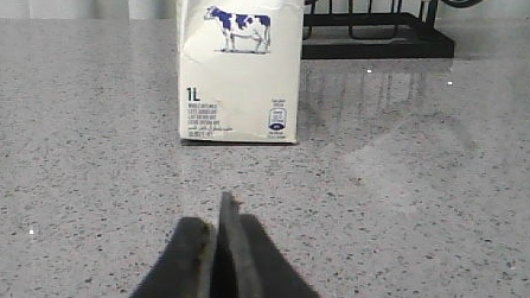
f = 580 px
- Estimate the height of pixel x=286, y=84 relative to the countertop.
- It's 4 cm up.
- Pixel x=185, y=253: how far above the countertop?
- Its height is 10 cm.
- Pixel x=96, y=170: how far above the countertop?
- It's 0 cm up.
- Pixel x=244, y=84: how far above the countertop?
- It's 4 cm up.
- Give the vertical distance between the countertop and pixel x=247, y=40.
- It's 7 cm up.
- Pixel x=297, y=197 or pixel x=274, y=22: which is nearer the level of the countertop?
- Pixel x=297, y=197 is lower.
